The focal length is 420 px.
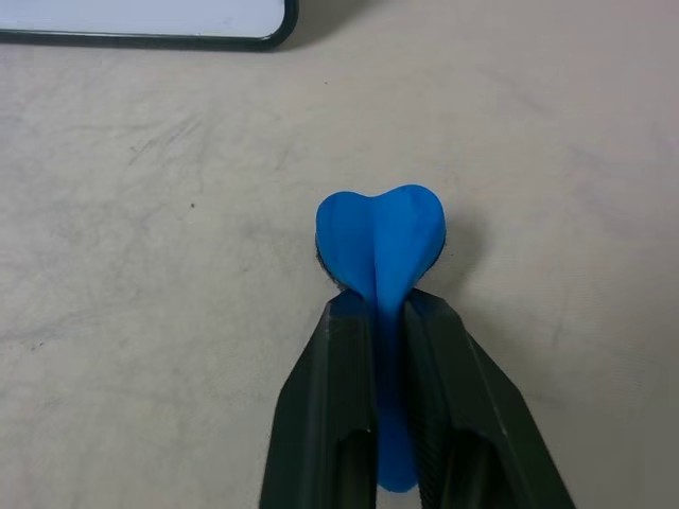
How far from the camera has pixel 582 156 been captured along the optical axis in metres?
0.13

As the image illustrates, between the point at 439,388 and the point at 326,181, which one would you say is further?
the point at 326,181

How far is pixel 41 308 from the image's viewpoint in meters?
0.11

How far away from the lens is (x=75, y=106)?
14.3 centimetres

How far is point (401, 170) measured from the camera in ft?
0.43

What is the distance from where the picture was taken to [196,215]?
124 millimetres

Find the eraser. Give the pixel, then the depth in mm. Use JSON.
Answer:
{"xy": [379, 239], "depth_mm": 98}

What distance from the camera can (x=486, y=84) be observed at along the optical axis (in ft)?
0.48

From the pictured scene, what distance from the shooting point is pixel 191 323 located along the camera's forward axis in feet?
0.36

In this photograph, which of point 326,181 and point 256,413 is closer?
point 256,413

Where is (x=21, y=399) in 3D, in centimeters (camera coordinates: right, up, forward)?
(-7.7, -3.6, 10.2)

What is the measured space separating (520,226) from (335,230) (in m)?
0.06

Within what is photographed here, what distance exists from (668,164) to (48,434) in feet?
0.63

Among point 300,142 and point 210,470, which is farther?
point 300,142

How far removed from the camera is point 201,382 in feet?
0.34

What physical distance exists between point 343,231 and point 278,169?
4.5 cm

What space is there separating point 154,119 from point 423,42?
10.0 centimetres

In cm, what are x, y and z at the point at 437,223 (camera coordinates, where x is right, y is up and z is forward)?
(2.4, 0.7, 9.8)
